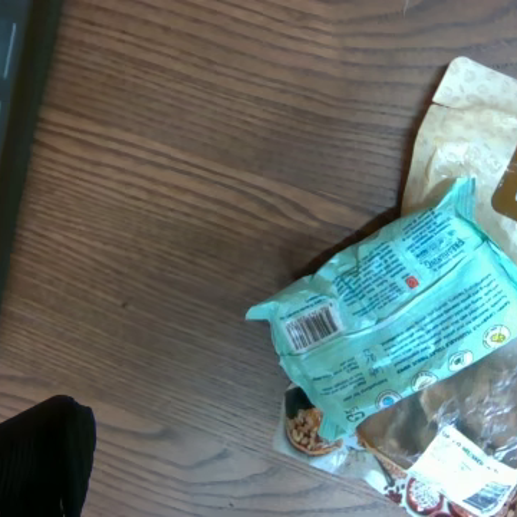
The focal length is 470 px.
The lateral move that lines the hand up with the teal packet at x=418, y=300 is 5cm right.
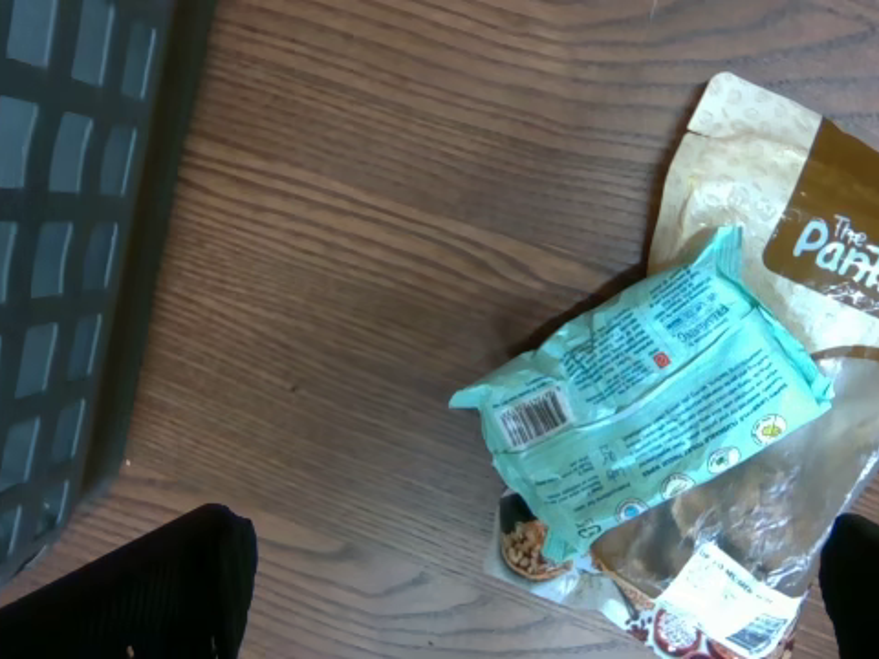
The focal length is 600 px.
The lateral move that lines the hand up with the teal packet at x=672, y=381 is 5cm right.
